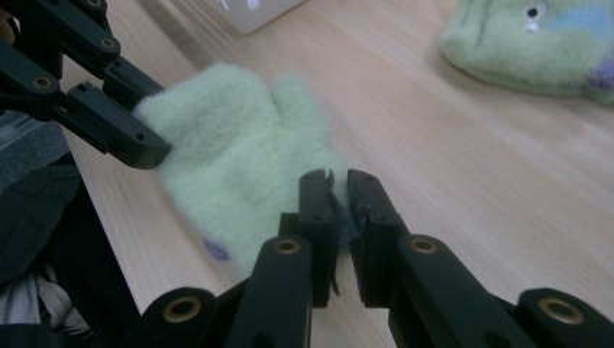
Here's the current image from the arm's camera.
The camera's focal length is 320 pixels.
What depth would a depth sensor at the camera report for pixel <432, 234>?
Roughly 5.7 in.
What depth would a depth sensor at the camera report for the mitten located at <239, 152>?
Roughly 4.7 in.
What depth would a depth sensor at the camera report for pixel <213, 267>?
Roughly 6.0 in.
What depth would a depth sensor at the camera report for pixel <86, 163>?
Roughly 7.7 in.
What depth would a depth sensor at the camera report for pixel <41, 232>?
Roughly 10.4 in.
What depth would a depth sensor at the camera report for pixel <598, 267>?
Roughly 5.0 in.
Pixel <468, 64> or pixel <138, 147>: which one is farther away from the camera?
Pixel <468, 64> is further away.
